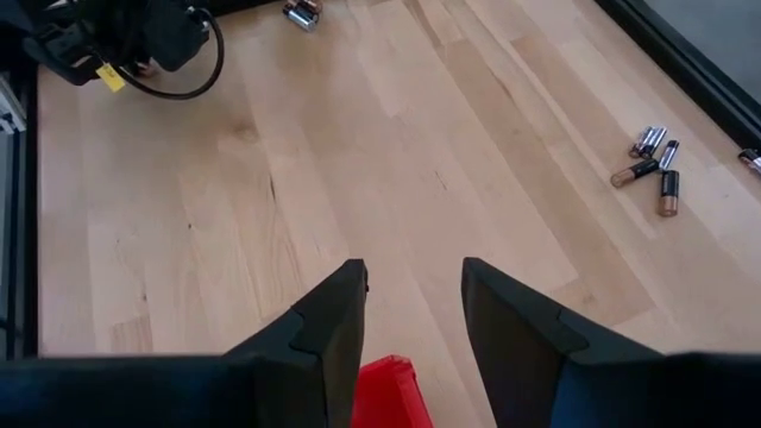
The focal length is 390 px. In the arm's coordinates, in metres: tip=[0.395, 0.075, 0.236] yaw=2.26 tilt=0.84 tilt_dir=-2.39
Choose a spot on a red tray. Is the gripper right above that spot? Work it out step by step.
Red tray: pixel (389, 404)
Going straight down, the gripper lands at: (412, 361)
Offset right in the image ~ -0.019 m
Offset up in the image ~ -0.027 m
Image right, in the arm's axes = (cos(yaw), sin(yaw)) = (cos(2.26), sin(2.26)) = (-0.636, 0.772)
Image up, in the arm's axes = (-sin(yaw), cos(yaw)) = (-0.772, -0.636)
Move = offset right * image right + offset up * image up = -0.019 * (-0.636, 0.772) + (-0.027) * (-0.772, -0.636) = (0.033, 0.003) m
Goal = tip + move = (0.395, 0.075) + (0.033, 0.003) = (0.428, 0.078) m
Distance to move = sqrt(0.033**2 + 0.003**2) = 0.033 m
Lined up (within 0.02 m)? 0.033 >= 0.02, so no
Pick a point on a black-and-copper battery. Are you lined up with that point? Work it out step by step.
Black-and-copper battery: pixel (646, 167)
Going straight down, the gripper lands at: (412, 361)
Offset right in the image ~ 0.245 m
Offset up in the image ~ 0.189 m
Image right, in the arm's axes = (cos(yaw), sin(yaw)) = (cos(2.26), sin(2.26)) = (-0.636, 0.772)
Image up, in the arm's axes = (-sin(yaw), cos(yaw)) = (-0.772, -0.636)
Move = offset right * image right + offset up * image up = 0.245 * (-0.636, 0.772) + 0.189 * (-0.772, -0.636) = (-0.302, 0.069) m
Goal = tip + move = (0.395, 0.075) + (-0.302, 0.069) = (0.093, 0.144) m
Distance to move = sqrt((-0.302)**2 + 0.069**2) = 0.310 m
Lined up (within 0.02 m)? 0.310 >= 0.02, so no
